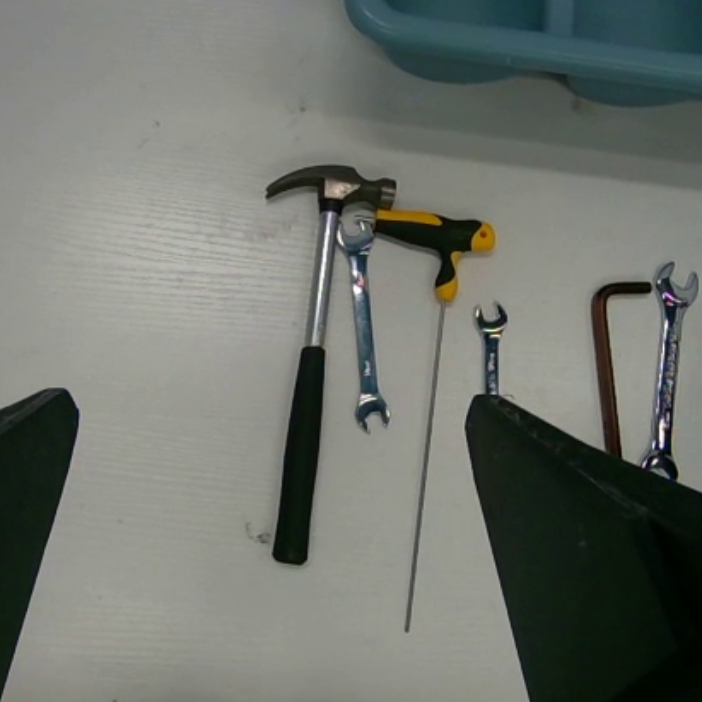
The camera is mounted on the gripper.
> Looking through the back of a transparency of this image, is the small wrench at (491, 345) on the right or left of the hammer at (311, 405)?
Left.
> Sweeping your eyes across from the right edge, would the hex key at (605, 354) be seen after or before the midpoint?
Before.
